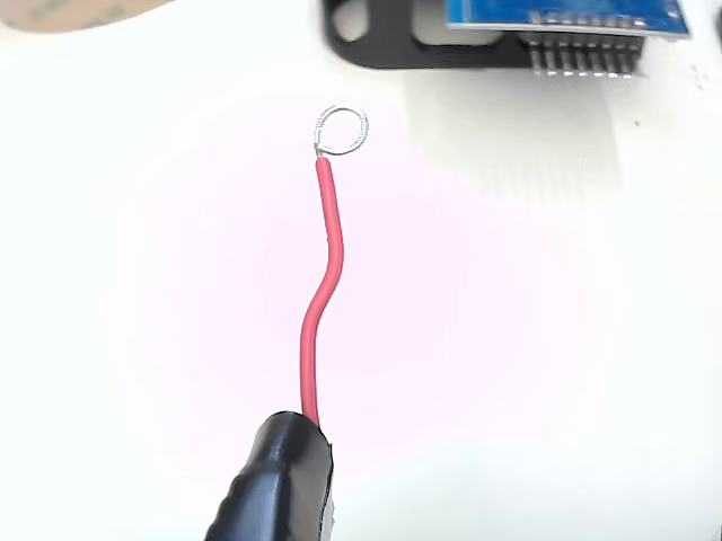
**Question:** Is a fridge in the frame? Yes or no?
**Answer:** no

